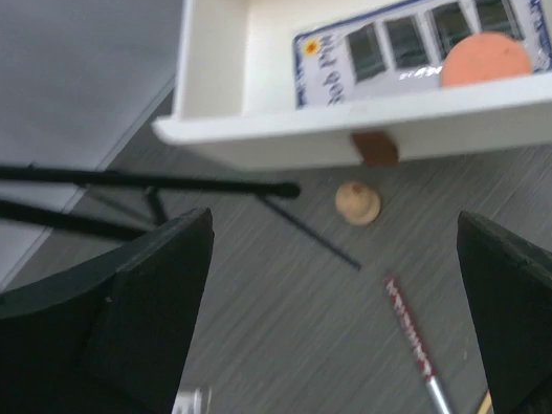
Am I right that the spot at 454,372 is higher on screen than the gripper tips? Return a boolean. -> false
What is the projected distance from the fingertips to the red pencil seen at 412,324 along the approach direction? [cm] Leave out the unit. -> 6.6
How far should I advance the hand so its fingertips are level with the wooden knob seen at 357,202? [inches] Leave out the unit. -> 6.1
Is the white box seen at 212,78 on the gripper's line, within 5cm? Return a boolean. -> false
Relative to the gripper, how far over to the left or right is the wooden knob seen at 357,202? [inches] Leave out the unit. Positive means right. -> 0.7
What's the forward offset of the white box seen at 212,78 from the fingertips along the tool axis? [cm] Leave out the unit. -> 16.1
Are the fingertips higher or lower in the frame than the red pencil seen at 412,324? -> higher
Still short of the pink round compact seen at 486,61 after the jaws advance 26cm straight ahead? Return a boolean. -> false
